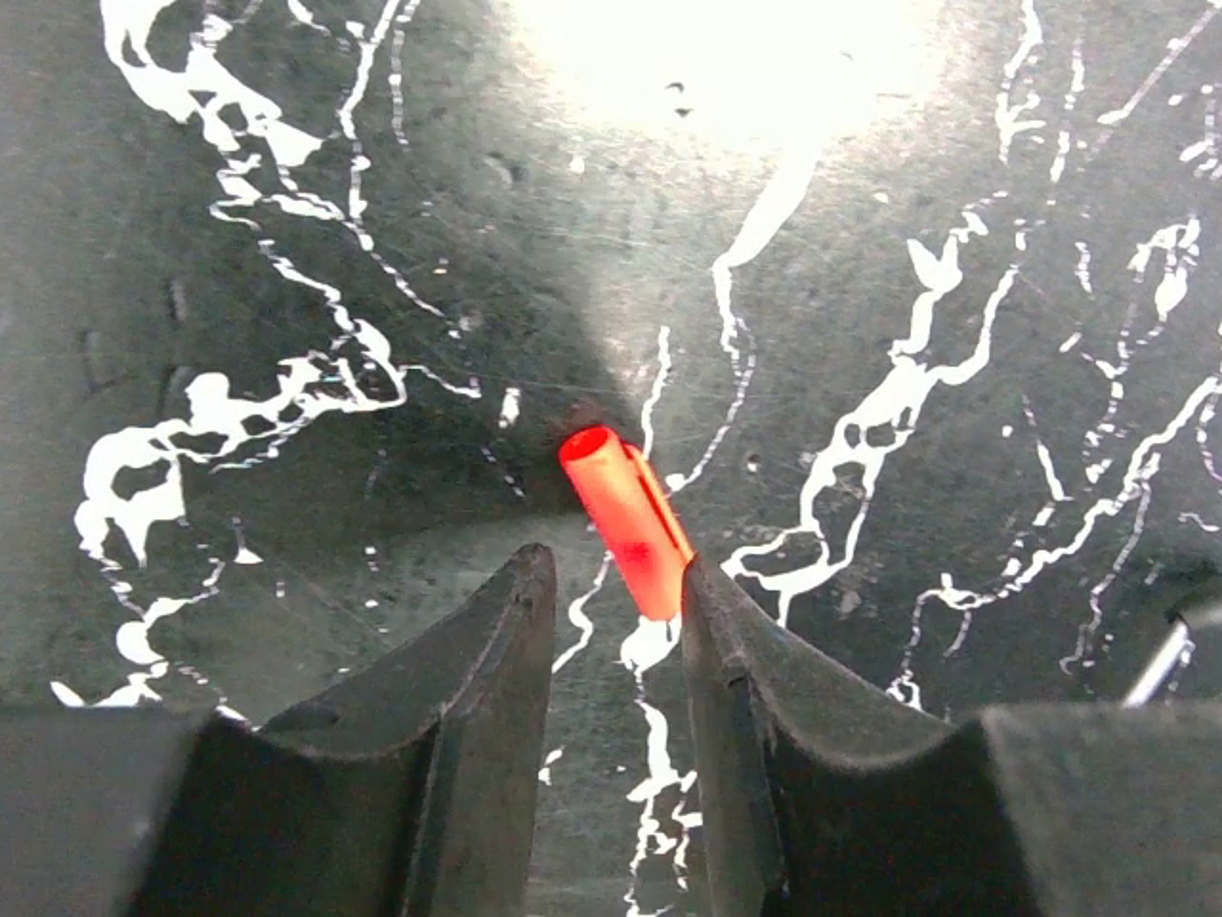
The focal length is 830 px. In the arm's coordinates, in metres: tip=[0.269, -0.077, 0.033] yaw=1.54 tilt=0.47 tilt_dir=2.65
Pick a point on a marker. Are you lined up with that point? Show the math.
Marker: pixel (604, 467)
Spot straight below the gripper: (605, 544)
Offset right in the image ≈ 0.000 m
Offset up in the image ≈ 0.016 m
Image right, in the arm's axes = (cos(yaw), sin(yaw)) = (cos(1.54), sin(1.54)) = (0.031, 1.000)
Image up, in the arm's axes = (-sin(yaw), cos(yaw)) = (-1.000, 0.031)
Move = offset right * image right + offset up * image up = 0.000 * (0.031, 1.000) + 0.016 * (-1.000, 0.031) = (-0.016, 0.000) m
Goal = tip + move = (0.269, -0.077) + (-0.016, 0.000) = (0.253, -0.077) m
Length of the move = sqrt((-0.016)^2 + 0.000^2) = 0.016 m
Lined up (within 0.02 m)? 0.016 < 0.02, so yes
